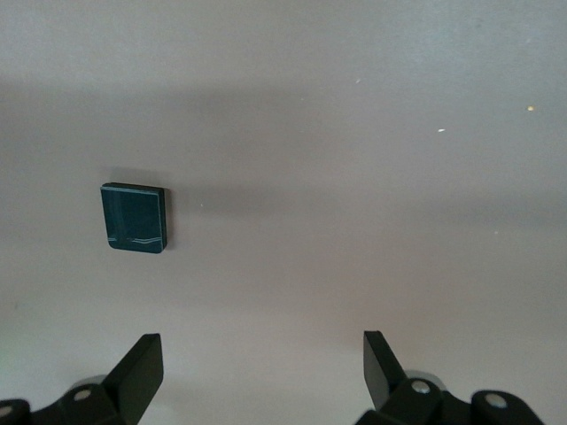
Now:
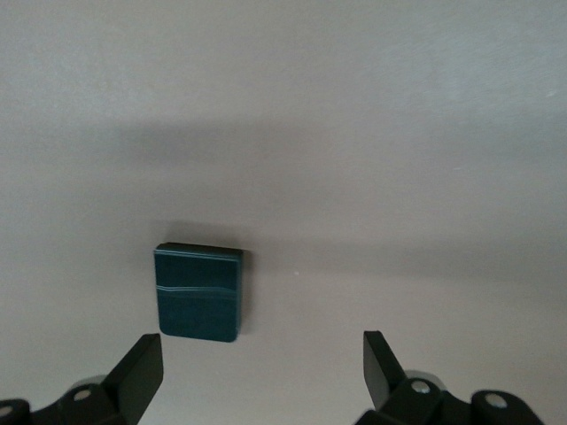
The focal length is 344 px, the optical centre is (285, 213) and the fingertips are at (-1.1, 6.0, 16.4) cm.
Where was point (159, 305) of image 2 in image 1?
[106, 226]
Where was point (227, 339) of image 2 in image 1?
[155, 251]
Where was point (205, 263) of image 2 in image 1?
[137, 196]
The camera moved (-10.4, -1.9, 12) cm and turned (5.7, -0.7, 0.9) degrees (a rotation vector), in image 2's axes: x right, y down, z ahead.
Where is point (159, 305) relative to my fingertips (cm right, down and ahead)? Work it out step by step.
In image 1: (106, 226)
Lens distortion: small
Corrected for the turn = (106, 226) rotated by (-5.7, 0.7, -0.9) degrees = (110, 263)
Shift in x = 110 - 159 = -49 px
Pixels from centre = 110 - 285 = -175 px
Depth = (focal length * move right - pixels from centre * move ahead) / shift = (344 * (-10.4) - (-175) * 12) / (-49) = (-3577.6 - (-2100)) / (-49) = -1477.6 / (-49) = 30.2 cm
Right of the camera = (x - centre x) * depth / focal length = (159 - 285) * 30.2 / 344 = -11.1 cm
Down from the camera = (y - centre y) * depth / focal length = (305 - 213) * 30.2 / 344 = 8.1 cm
From the fingertips = (right, down, depth) - fingertips = (-11.1, 8.1, 30.2) - (-1.1, 6.0, 16.4) = (-10.0, 2.1, 13.8) cm
Between the fingers? no
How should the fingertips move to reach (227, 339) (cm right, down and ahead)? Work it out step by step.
In image 1: (155, 251)
Lens distortion: small
Corrected for the turn = (155, 251) rotated by (-5.7, 0.7, -0.9) degrees = (159, 288)
Shift in x = 159 - 227 = -68 px
Pixels from centre = 159 - 285 = -126 px
Depth = (focal length * move right - pixels from centre * move ahead) / shift = (344 * (-10.4) - (-126) * 12) / (-68) = (-3577.6 - (-1512)) / (-68) = -2065.6 / (-68) = 30.4 cm
Right of the camera = (x - centre x) * depth / focal length = (227 - 285) * 30.4 / 344 = -5.1 cm
Down from the camera = (y - centre y) * depth / focal length = (339 - 213) * 30.4 / 344 = 11.1 cm
From the fingertips = (right, down, depth) - fingertips = (-5.1, 11.1, 30.4) - (-1.1, 6.0, 16.4) = (-4.0, 5.1, 14.0) cm
Between the fingers? no
